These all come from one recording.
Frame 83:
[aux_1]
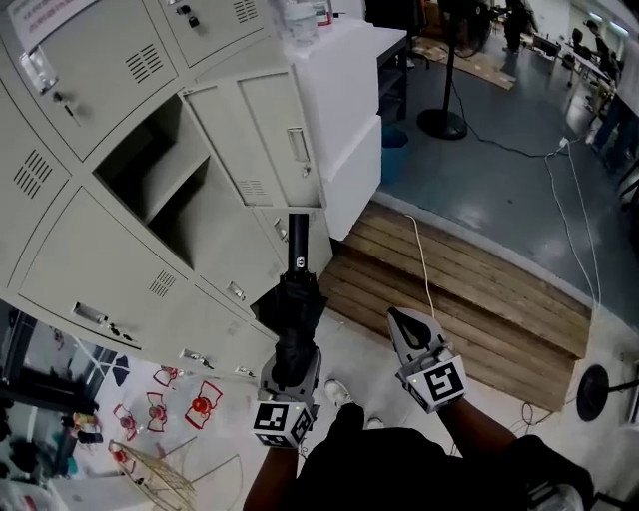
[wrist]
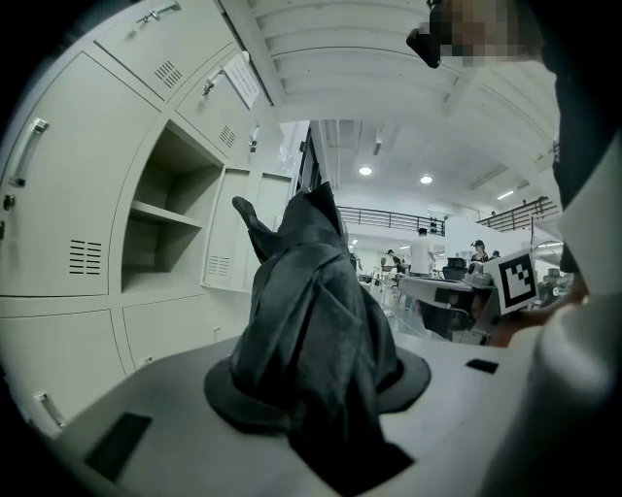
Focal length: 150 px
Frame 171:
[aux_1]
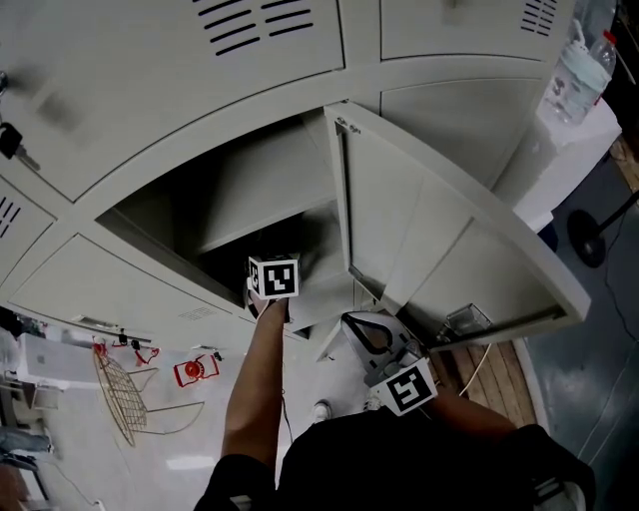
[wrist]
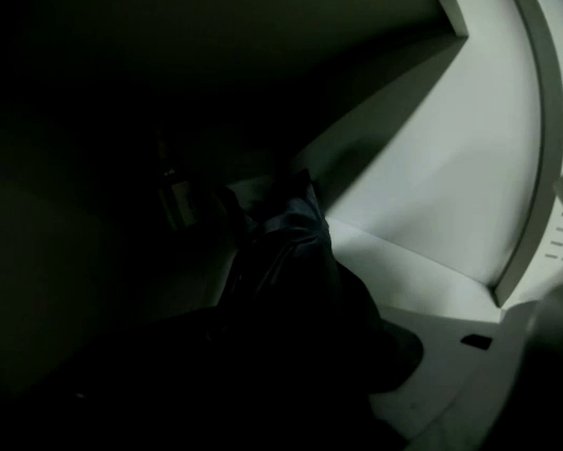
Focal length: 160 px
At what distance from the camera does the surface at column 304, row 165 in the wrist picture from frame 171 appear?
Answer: 26 centimetres
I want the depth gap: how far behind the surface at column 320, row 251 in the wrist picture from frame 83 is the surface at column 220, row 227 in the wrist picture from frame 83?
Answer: 35 centimetres
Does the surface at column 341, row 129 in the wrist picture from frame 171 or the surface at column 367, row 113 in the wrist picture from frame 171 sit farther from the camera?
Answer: the surface at column 341, row 129 in the wrist picture from frame 171
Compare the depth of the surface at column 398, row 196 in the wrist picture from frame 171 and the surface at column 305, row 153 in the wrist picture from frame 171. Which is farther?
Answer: the surface at column 305, row 153 in the wrist picture from frame 171
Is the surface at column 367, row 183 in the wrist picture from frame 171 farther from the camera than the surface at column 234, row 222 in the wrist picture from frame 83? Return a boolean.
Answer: false
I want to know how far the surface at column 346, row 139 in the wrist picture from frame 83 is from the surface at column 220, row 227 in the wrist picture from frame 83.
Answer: 527 centimetres
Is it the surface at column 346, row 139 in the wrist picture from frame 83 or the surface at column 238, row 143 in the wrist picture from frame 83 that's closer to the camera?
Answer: the surface at column 238, row 143 in the wrist picture from frame 83
